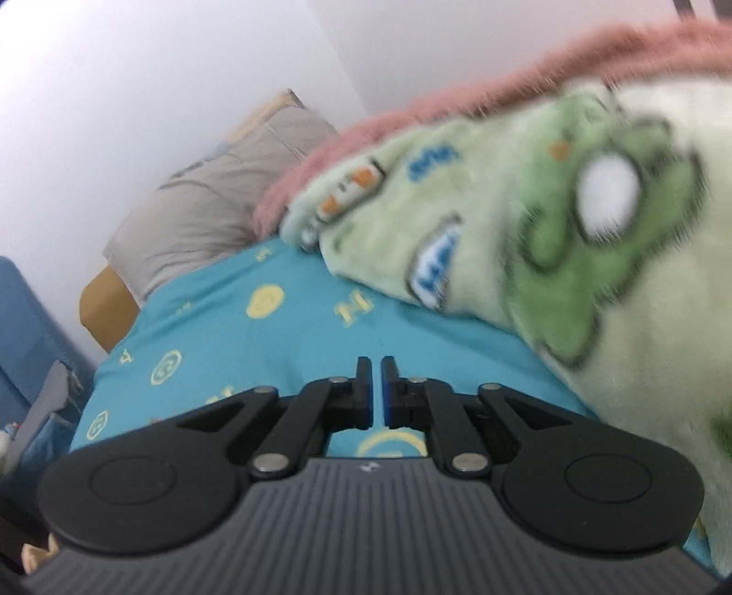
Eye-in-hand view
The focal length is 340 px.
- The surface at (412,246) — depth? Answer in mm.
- 323 mm
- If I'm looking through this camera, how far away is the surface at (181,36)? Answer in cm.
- 69 cm
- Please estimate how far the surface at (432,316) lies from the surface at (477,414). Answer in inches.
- 9 in
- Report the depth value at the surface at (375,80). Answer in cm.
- 87 cm
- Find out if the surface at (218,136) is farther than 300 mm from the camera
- yes
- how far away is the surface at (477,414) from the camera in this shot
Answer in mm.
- 83 mm
